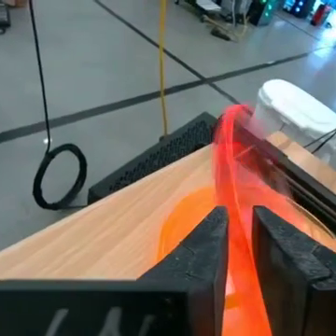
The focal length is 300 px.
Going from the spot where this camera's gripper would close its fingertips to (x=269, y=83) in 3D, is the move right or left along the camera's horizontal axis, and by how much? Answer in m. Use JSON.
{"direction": "right", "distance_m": 0.449}

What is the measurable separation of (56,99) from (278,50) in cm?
286.8

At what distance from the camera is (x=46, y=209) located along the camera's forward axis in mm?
1338

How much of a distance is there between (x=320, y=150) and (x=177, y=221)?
48.33 inches

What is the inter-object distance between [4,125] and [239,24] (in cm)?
317.0

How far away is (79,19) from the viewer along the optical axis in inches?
110.25

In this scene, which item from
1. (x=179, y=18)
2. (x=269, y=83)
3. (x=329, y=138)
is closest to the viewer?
(x=329, y=138)

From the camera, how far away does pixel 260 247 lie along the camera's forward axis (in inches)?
3.48

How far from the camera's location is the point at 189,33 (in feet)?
10.565

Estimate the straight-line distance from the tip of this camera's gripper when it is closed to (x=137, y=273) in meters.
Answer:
0.095

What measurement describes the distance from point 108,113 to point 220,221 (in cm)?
193.7

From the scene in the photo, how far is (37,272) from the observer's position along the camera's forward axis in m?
0.170

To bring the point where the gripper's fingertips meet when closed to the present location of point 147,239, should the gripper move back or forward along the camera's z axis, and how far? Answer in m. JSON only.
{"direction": "forward", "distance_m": 0.091}

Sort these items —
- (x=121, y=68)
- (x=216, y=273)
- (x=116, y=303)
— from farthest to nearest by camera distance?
(x=121, y=68)
(x=216, y=273)
(x=116, y=303)

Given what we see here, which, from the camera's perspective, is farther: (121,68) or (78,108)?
(121,68)

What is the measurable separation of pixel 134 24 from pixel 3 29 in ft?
3.879

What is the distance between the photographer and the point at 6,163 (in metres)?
1.501

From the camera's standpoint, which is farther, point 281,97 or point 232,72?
point 232,72

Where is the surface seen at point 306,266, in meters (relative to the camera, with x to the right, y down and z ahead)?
(0.029, 0.021, 0.059)

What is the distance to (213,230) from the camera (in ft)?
0.270

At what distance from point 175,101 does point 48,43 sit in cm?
102.1

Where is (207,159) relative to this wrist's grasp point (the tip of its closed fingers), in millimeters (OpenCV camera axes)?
(9, -28, 160)

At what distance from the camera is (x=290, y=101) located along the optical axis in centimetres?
128.1

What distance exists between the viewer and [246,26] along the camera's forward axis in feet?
12.881

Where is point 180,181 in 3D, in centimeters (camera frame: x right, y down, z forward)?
(1.1, 1.1, 24.0)

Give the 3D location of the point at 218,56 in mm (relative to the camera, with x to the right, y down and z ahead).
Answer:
(516, -1121, 3000)

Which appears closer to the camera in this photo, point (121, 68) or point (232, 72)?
point (121, 68)
